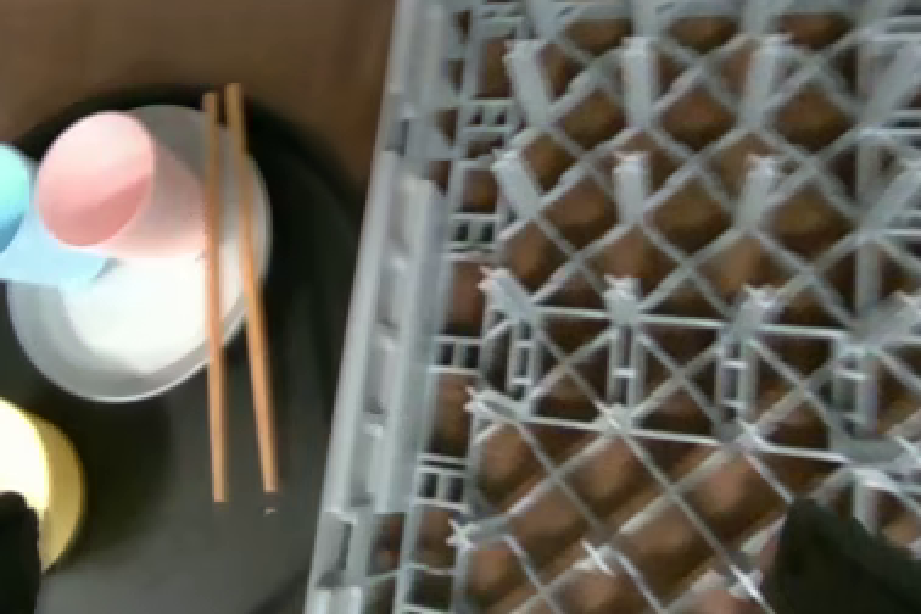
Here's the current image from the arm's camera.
how far forward must the claw go to be level with the wooden chopstick at (232, 88)
1: 22.4 cm
2: 40.9 cm
3: 74.9 cm
=> 2: 40.9 cm
how far forward must the claw go to be level with the round black tray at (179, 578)
1: 25.2 cm
2: 256.2 cm
3: 118.2 cm
4: 54.6 cm
=> 1: 25.2 cm
lateral delta fingertips to the wooden chopstick at (232, 88)
1: right by 10.7 cm
2: left by 10.7 cm
=> 2: left by 10.7 cm
teleop check: sideways distance from claw to the round black tray?
1: left by 12.7 cm
2: right by 12.7 cm
=> 1: left by 12.7 cm
